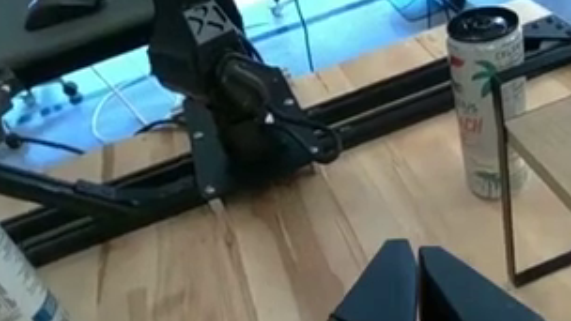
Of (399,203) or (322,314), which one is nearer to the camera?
(322,314)

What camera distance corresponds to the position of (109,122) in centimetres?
267.1

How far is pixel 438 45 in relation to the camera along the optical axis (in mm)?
741

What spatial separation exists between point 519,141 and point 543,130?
16mm

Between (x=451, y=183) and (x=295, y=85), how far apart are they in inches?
11.05

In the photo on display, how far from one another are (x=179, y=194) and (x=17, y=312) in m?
0.184

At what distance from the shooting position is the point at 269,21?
3.017m

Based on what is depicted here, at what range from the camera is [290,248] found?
1.779ft

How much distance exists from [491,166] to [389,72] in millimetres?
267

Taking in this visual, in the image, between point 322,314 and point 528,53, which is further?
point 528,53

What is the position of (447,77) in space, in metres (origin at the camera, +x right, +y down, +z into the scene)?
(0.184, -0.093, 0.667)

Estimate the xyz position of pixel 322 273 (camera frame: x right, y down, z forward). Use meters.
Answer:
(0.032, 0.094, 0.508)

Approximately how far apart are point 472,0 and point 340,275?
95.40 inches

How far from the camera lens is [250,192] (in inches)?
24.57

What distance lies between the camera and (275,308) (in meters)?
0.492

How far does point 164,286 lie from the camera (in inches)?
21.72

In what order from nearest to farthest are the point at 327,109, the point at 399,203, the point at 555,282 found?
the point at 555,282 → the point at 399,203 → the point at 327,109

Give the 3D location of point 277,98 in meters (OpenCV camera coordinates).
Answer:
(-0.006, -0.065, 0.643)

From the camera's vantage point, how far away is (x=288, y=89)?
69.2cm

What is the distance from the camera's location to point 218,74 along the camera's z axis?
555 mm

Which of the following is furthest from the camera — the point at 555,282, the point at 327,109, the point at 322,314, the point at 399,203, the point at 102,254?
the point at 327,109

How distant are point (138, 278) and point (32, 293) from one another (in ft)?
0.314

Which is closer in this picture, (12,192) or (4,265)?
(4,265)
